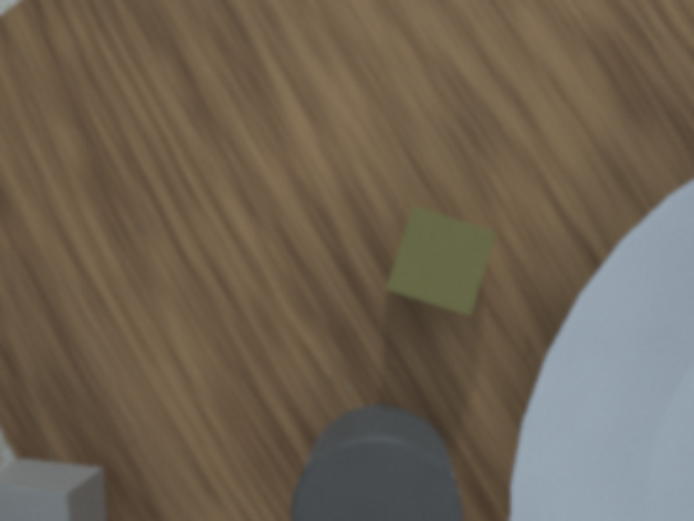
What's the distance between the cube at pixel (440, 260) and the cylinder at pixel (376, 502)?
6.6 cm
is the cylinder at pixel (376, 502) further away than 40 cm from cam
Yes or no?
no
What distance is the spot at pixel (144, 233) from the camera at?
23.4 cm
Is the spot at pixel (1, 53) or the cube at pixel (440, 260) the nearer one?
the cube at pixel (440, 260)
How far is the spot at pixel (270, 183) from where the picture was taken?
23.1 cm
how far the spot at pixel (334, 250) from the spot at pixel (67, 65)
10.8 cm
Quick one: depth of the spot at pixel (450, 361)?
22.8 cm
